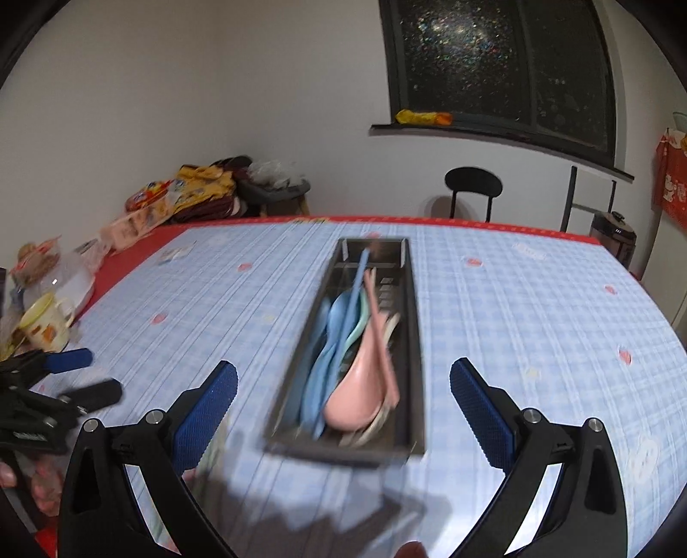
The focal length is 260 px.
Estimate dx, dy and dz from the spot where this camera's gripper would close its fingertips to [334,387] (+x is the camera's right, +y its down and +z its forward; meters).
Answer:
(-0.007, 0.040, 0.060)

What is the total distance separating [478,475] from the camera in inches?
5.14

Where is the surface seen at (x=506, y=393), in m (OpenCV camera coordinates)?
(0.056, 0.037, 0.073)

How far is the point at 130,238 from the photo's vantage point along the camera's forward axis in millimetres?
612

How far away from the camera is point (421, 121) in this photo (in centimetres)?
97.1

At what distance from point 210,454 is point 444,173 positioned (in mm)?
1278

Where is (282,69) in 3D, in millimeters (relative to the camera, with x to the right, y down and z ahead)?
(-292, -1054, 943)

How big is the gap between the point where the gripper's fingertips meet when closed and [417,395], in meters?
0.07

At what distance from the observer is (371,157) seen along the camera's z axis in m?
1.13

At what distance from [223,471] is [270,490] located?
0.133 feet

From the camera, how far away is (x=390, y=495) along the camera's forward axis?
13.2cm

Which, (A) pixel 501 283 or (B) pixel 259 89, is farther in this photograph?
(B) pixel 259 89

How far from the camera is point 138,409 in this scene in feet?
0.61

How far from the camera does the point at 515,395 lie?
0.18m

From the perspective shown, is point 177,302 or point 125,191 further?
point 125,191

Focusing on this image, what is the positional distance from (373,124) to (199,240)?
3.051 ft

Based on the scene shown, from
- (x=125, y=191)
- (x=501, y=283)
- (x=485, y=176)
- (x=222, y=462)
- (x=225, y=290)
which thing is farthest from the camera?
(x=485, y=176)

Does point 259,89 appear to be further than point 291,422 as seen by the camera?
Yes

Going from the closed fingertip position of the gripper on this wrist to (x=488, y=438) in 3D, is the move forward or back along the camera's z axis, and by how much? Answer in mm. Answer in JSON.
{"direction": "back", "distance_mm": 63}

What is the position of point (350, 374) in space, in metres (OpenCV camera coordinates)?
(0.006, 0.070, 0.199)

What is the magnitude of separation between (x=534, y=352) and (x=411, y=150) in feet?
3.62

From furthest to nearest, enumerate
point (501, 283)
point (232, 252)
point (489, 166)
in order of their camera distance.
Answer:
point (489, 166), point (232, 252), point (501, 283)

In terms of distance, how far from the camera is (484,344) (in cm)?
23.3

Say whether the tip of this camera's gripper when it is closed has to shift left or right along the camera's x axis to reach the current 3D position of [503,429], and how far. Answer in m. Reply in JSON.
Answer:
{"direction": "right", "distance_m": 0.047}

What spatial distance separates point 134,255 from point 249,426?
0.62 metres

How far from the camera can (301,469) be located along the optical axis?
0.501ft

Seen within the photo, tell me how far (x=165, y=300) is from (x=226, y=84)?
1321 millimetres
